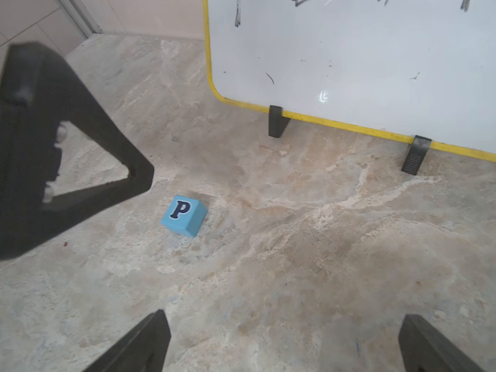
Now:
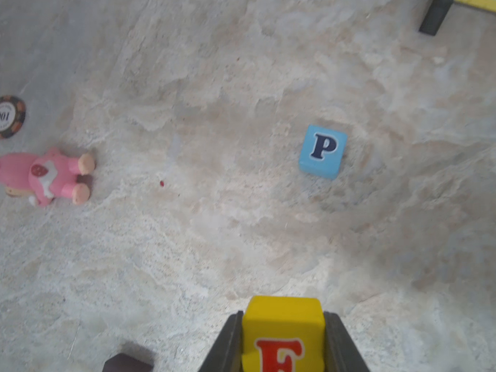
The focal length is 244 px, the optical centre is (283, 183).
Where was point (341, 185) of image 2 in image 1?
[199, 242]
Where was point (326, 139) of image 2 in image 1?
[184, 204]
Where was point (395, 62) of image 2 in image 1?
[255, 154]
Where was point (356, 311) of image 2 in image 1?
[186, 356]
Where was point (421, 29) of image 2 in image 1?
[269, 134]
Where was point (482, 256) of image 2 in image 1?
[298, 299]
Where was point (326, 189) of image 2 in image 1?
[187, 245]
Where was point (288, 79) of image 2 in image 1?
[181, 167]
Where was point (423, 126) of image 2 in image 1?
[267, 196]
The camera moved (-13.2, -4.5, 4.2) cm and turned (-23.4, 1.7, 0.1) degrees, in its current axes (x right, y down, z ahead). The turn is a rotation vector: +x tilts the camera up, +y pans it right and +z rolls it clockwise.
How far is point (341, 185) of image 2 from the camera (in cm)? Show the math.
Match in image 1: (199, 242)
Lens distortion: small
Corrected for the turn = (199, 242) rotated by (23.4, -1.7, -0.1) degrees = (192, 141)
Disparity in x = 192 − 341 = -149 px
Pixels from centre = 192 − 283 = -91 px
Depth = (focal length × move right − pixels from centre × move ahead) ÷ disparity = (244 × (-13.2) − (-91) × 4.2) ÷ (-149) = (-3220.8 − (-382.2)) ÷ (-149) = -2838.6 ÷ (-149) = 19.1 cm
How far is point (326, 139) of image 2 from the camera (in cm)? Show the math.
Match in image 1: (184, 204)
Lens distortion: small
Corrected for the turn = (184, 204) rotated by (23.4, -1.7, -0.1) degrees = (170, 101)
Disparity in x = 170 − 326 = -156 px
Pixels from centre = 170 − 283 = -113 px
Depth = (focal length × move right − pixels from centre × move ahead) ÷ disparity = (244 × (-13.2) − (-113) × 4.2) ÷ (-156) = (-3220.8 − (-474.6)) ÷ (-156) = -2746.2 ÷ (-156) = 17.6 cm
